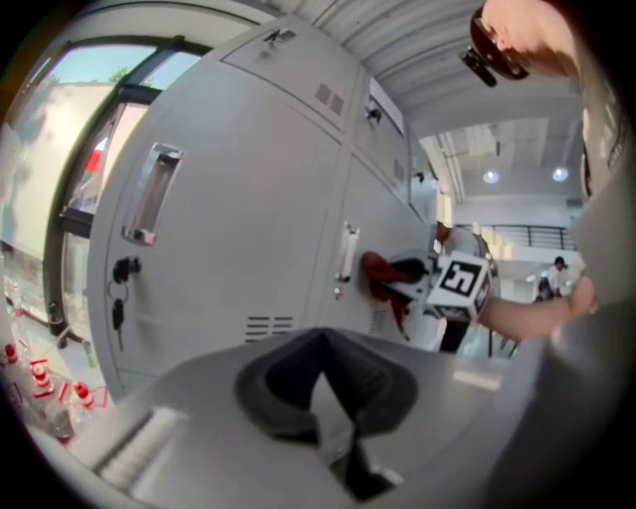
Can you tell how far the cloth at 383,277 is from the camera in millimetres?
About 267 millimeters.

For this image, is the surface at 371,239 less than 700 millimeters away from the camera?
yes

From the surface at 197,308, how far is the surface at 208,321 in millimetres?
20 millimeters or so.

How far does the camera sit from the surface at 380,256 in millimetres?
That's 271 millimeters.

